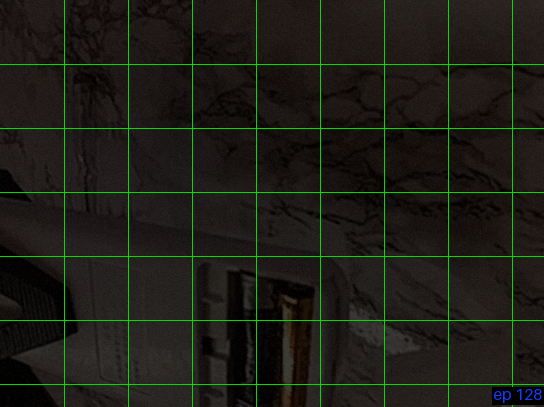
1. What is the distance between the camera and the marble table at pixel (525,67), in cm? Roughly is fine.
15 centimeters
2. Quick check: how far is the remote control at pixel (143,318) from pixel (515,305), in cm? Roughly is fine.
11 centimeters
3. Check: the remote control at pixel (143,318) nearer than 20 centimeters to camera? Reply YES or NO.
YES
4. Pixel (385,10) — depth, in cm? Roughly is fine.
19 centimeters
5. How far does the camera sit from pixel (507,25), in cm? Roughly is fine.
16 centimeters
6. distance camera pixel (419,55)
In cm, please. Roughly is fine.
18 centimeters
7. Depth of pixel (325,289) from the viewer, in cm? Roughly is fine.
12 centimeters
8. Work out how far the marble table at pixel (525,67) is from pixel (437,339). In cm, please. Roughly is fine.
9 centimeters
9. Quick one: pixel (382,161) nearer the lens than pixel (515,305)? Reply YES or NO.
NO
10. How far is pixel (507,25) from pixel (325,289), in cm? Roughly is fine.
10 centimeters
